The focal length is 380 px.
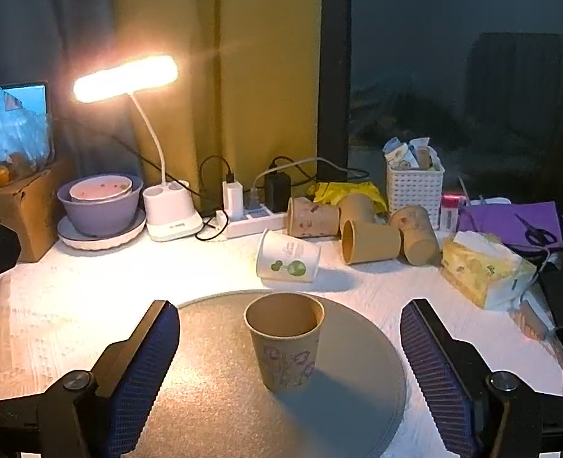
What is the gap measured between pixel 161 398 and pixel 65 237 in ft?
1.314

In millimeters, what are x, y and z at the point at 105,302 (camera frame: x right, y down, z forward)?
(-250, 108, 494)

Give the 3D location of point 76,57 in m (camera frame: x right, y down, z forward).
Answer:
(-0.409, -0.330, 0.614)

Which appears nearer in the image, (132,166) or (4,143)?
(4,143)

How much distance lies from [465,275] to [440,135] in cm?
47.7

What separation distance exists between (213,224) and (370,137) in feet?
1.268

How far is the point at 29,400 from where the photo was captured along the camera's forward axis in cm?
7.1

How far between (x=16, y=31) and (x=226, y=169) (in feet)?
1.761

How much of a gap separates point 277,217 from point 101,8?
19.81 inches

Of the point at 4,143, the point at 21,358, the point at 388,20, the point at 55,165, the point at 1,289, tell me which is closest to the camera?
the point at 21,358

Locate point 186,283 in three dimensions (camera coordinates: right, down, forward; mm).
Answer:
(-141, 81, 550)

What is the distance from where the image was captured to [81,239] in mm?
621

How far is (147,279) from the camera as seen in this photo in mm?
553

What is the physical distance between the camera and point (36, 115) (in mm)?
605

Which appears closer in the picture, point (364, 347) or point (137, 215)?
point (364, 347)

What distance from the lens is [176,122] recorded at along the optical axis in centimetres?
64.9

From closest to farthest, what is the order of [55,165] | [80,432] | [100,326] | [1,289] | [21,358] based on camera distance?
[80,432] → [21,358] → [100,326] → [1,289] → [55,165]

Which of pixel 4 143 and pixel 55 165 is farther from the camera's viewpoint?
pixel 55 165

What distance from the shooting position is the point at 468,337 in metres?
0.413

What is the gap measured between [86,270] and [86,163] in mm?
283

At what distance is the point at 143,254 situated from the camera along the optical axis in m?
0.622

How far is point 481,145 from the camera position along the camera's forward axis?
881mm

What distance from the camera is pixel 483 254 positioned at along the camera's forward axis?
0.467m
